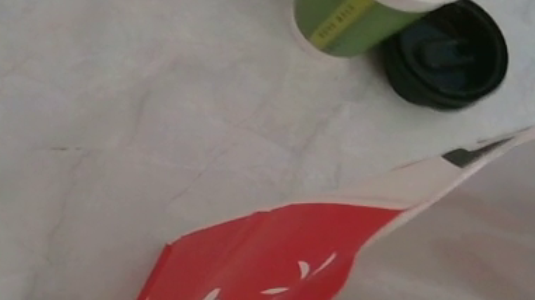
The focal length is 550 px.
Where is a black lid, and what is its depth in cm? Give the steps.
Pixel: (445, 63)
Edges: (394, 86), (501, 33)
Size in the image = √((501 - 394)² + (86 - 33)²) = 119 px
Real size ≈ 8.9 cm
Depth = focal length × real size / size in the image = 550 × 8.9 / 119 = 41.1 cm
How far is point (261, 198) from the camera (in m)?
0.360
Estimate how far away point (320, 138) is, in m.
0.383
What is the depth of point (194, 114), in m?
0.365
